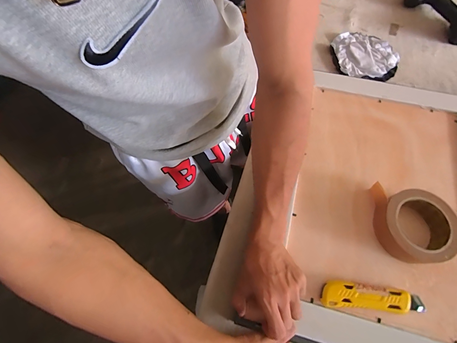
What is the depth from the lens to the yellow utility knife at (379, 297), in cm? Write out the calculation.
Opposite edges: (320, 295), (424, 304)
Actual size parallel to the image plane ≈ 15.6 cm
Apparent size = √((424 − 320)² + (304 − 295)²) = 104 px
Focal length ≈ 260 px
Depth = focal length × actual size / apparent size = 260 × 15.6 / 104 = 39.0 cm
